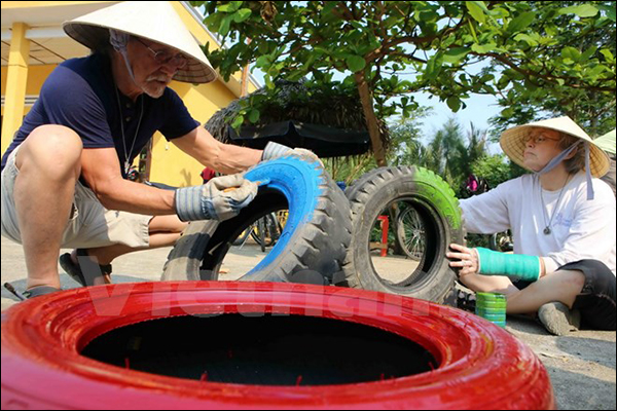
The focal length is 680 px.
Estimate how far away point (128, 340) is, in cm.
103.7
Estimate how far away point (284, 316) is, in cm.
110.3
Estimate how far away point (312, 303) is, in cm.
109.1
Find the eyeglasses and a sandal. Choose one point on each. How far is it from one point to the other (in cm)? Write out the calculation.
Eyeglasses: pixel (167, 57), depth ≈ 168.4 cm
Sandal: pixel (86, 266), depth ≈ 207.6 cm
Gap across the image ≈ 64.1 cm
Depth gap = 207.6 - 168.4 = 39.2 cm
Straight-line distance = sqrt(gap across the image^2 + depth gap^2) = sqrt(64.1^2 + 39.2^2) = 75.1 cm
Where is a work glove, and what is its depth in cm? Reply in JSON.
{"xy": [215, 198], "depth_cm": 162.8}
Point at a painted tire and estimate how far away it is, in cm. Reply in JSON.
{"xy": [298, 236], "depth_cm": 166.0}
